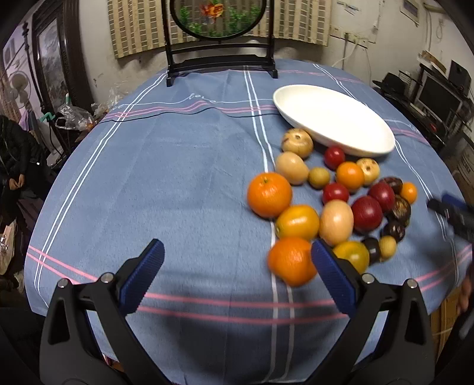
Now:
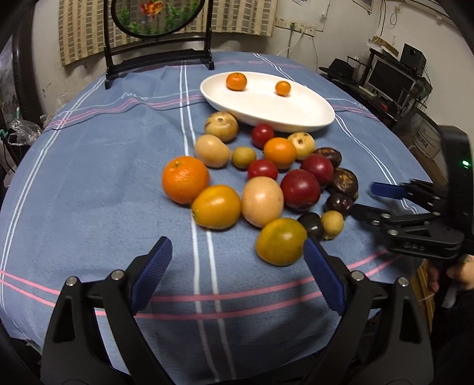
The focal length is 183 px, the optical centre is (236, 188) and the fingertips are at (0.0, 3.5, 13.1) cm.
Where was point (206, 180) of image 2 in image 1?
[291, 198]
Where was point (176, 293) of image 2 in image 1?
[256, 300]
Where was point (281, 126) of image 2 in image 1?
[351, 150]
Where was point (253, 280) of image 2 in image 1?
[322, 292]
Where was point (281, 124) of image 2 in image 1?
[352, 148]
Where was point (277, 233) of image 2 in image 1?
[349, 253]
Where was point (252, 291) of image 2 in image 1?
[321, 302]
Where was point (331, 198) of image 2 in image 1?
[388, 224]
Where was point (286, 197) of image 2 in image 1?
[355, 221]
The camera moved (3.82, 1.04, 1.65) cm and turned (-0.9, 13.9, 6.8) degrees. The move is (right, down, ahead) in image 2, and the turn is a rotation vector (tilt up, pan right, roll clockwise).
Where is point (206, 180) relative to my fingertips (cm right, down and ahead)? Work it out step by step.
Match in image 1: (291, 198)
Lens distortion: small
Corrected for the turn = (291, 198) rotated by (0.9, -13.9, -6.8) degrees = (246, 191)
Shift in x = 246 − 206 = 40 px
Pixels from centre = 246 − 236 = 10 px
Depth = (focal length × move right − pixels from centre × move ahead) / shift = (183 × 3.82 − 10 × 1.65) / 40 = (699.06 − 16.5) / 40 = 682.56 / 40 = 17.1 cm
Right of the camera = (x − centre x) × depth / focal length = (206 − 236) × 17.1 / 183 = -2.8 cm
Down from the camera = (y − centre y) × depth / focal length = (180 − 188) × 17.1 / 183 = -0.7 cm
Offset = (right, down, depth) − fingertips = (-2.8, -0.7, 17.1) − (0.0, 3.5, 13.1) = (-2.8, -4.2, 4.0) cm
Is that point where the fingertips would close? no
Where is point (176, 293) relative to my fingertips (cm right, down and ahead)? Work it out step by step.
Match in image 1: (256, 300)
Lens distortion: too large to triangulate
Estimated depth ≈ 11.3 cm
Right of the camera ≈ -4.5 cm
Down from the camera ≈ 7.8 cm
Offset = (right, down, depth) − fingertips = (-4.5, 7.8, 11.3) − (0.0, 3.5, 13.1) = (-4.5, 4.3, -1.8) cm
Is that point where the fingertips would close? no
